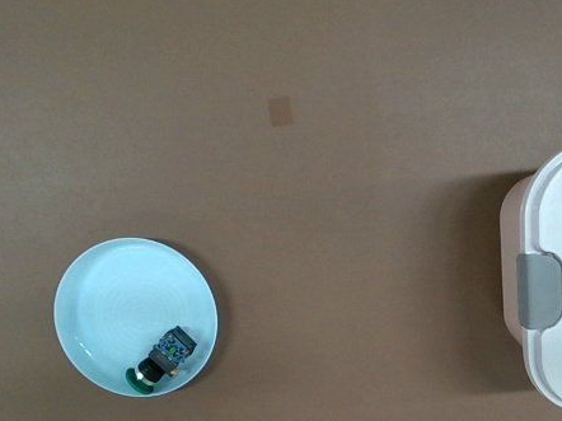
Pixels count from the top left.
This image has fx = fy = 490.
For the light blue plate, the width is 0.183 m.
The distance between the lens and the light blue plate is 0.565 m.
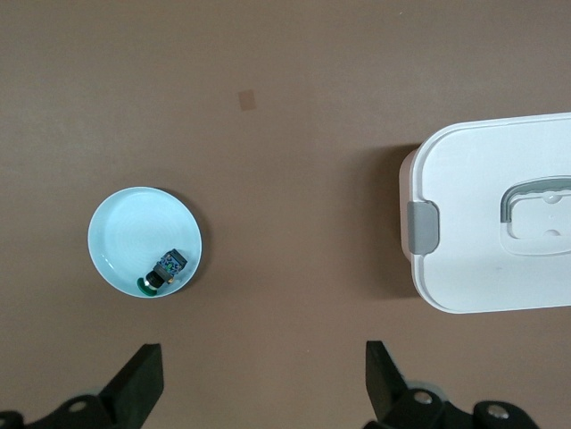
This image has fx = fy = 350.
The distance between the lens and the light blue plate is 0.569 m.
